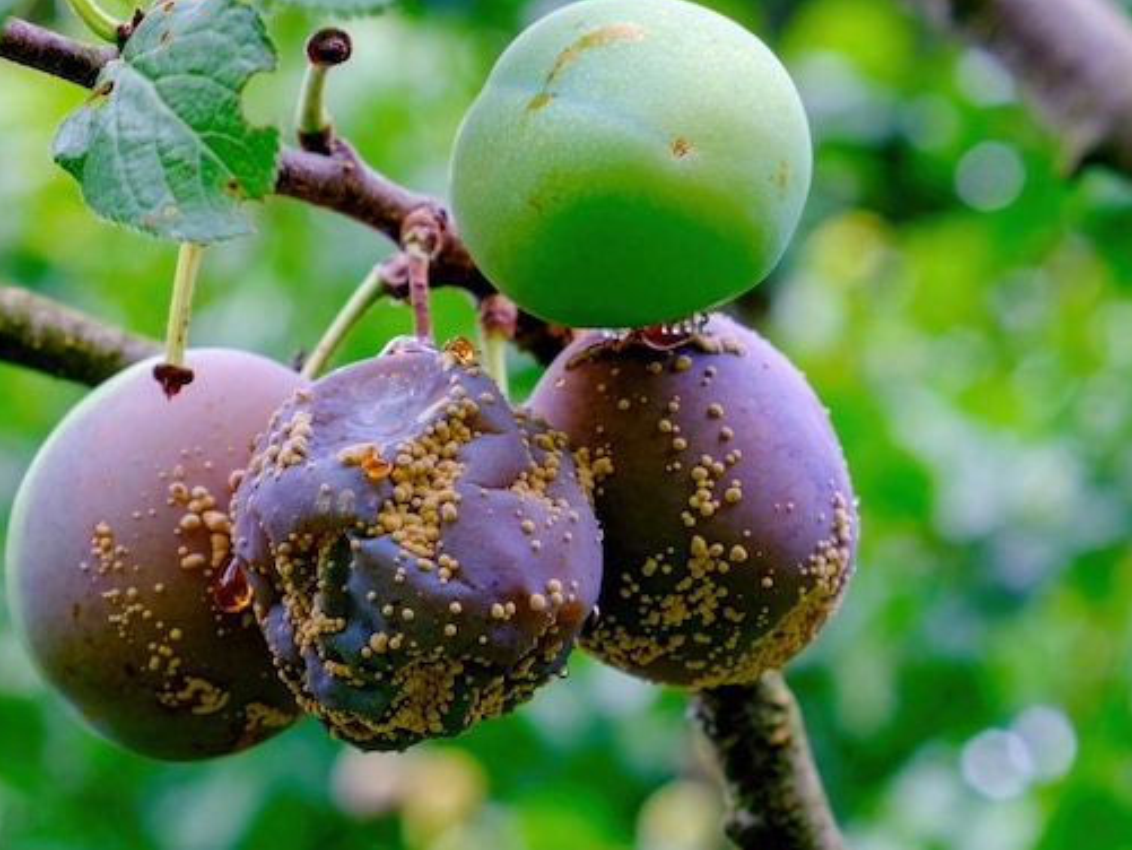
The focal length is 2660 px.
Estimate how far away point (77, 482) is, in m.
0.315
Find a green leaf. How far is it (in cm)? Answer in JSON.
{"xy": [177, 125], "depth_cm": 27.5}
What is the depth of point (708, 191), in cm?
28.2
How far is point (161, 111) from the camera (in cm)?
27.6
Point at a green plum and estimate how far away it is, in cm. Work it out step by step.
Location: (631, 161)
Edges: (459, 224), (798, 102)
Size in the image = sqrt((798 - 459)**2 + (224 - 102)**2) = 360 px
Real size ~ 3.8 cm
Depth = focal length * real size / size in the image = 2660 * 3.8 / 360 = 28.1 cm
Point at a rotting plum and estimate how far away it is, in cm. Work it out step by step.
Location: (416, 548)
Edges: (389, 344), (443, 733)
Size in the image = sqrt((443 - 389)**2 + (733 - 344)**2) = 393 px
Real size ~ 4.1 cm
Depth = focal length * real size / size in the image = 2660 * 4.1 / 393 = 27.8 cm
